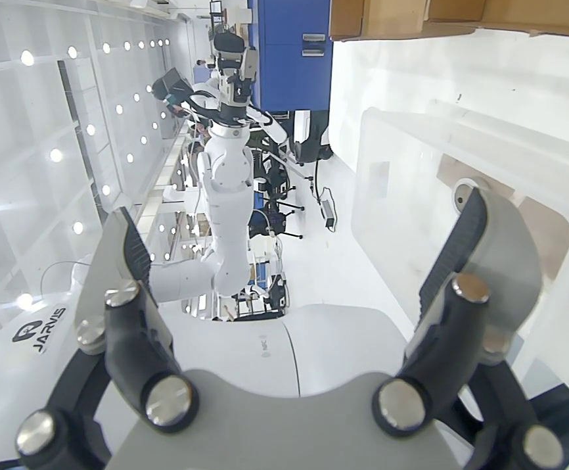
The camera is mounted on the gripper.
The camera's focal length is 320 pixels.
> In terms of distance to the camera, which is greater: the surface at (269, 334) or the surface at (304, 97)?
The surface at (304, 97) lies farther out.
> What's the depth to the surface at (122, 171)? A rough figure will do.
It's 6.8 m away.
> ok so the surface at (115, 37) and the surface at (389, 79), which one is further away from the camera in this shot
The surface at (115, 37) is further away.
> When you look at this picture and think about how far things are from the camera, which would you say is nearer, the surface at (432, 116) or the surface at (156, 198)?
The surface at (432, 116) sits closer.
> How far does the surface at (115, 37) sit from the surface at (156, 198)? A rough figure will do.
roughly 3.6 m
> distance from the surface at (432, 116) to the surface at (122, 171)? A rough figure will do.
They're about 7.5 m apart.
